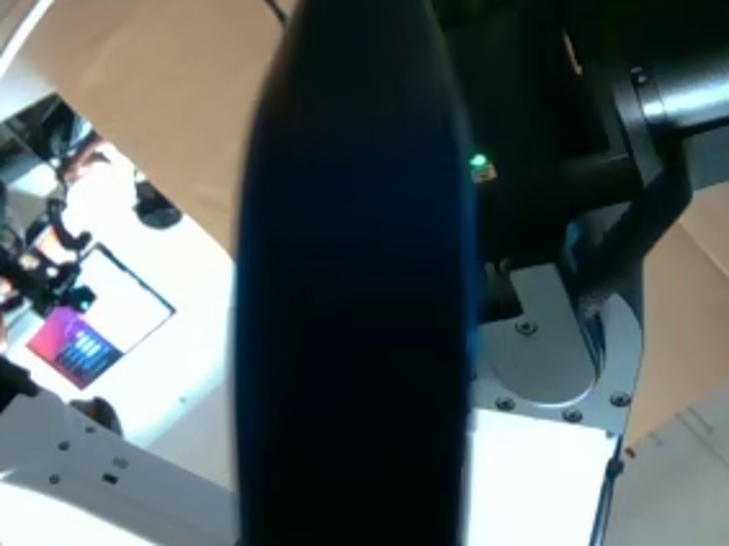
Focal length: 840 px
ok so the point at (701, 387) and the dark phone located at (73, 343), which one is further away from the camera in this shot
The dark phone located at (73, 343).
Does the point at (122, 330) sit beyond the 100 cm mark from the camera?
Yes.
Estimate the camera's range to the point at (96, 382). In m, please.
3.324 m.
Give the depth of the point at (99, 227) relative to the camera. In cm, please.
314.4 cm.
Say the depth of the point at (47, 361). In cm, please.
324.9 cm.
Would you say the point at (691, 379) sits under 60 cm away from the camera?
No.
